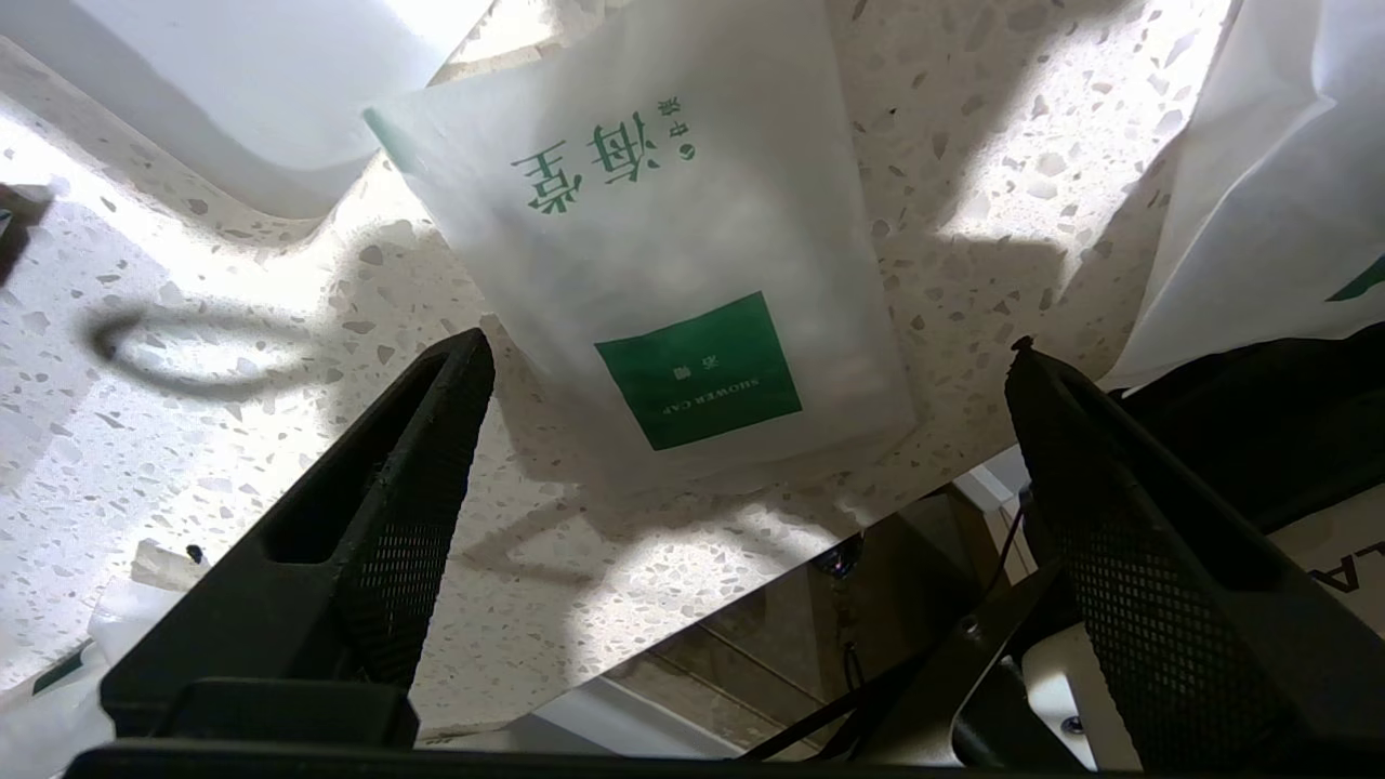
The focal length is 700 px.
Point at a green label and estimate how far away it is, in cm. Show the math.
Position in the image: (699, 371)
Endpoints: (625, 400), (781, 350)
Span in pixels = √((781 − 625)² + (400 − 350)²) = 164 px
Actual span ≈ 2.9 cm
Distance = focal length × actual span / span in pixels = 700 × 2.9 / 164 = 12.4 cm
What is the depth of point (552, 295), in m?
0.11
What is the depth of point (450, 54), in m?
0.11
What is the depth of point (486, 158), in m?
0.10
